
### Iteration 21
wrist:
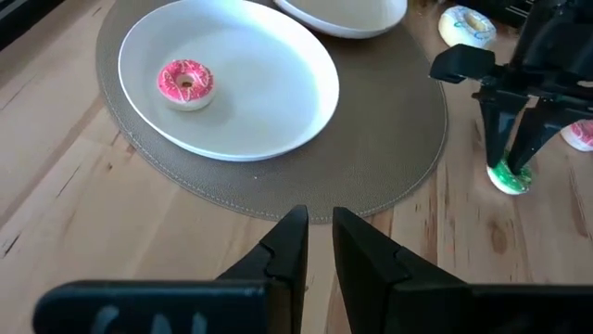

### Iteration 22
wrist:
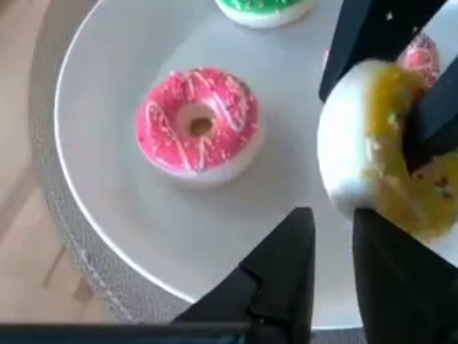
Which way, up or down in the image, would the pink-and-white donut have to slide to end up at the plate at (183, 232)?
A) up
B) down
B)
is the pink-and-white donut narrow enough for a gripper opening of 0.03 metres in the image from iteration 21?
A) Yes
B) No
B)
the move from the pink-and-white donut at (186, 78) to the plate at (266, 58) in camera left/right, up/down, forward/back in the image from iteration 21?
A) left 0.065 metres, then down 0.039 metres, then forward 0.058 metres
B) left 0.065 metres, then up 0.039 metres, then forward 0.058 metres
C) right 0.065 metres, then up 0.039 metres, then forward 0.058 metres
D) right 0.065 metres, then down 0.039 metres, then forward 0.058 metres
C)
